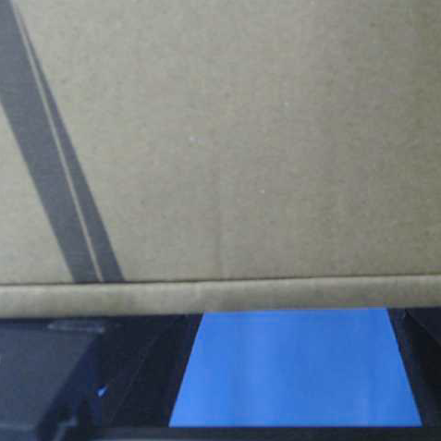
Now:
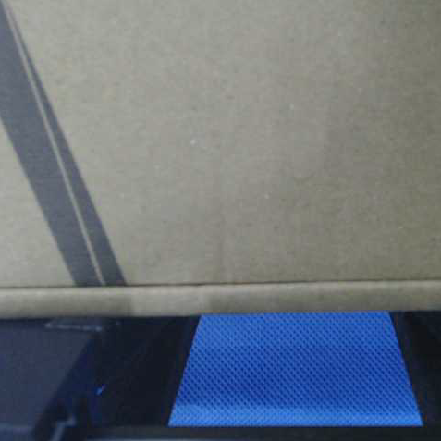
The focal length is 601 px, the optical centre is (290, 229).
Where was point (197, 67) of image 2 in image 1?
moved
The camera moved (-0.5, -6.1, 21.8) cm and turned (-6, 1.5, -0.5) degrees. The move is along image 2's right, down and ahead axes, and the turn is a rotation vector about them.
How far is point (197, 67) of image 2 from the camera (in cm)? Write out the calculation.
In image 1: it moved, so can't triangulate
Estimated depth: about 7.8 cm
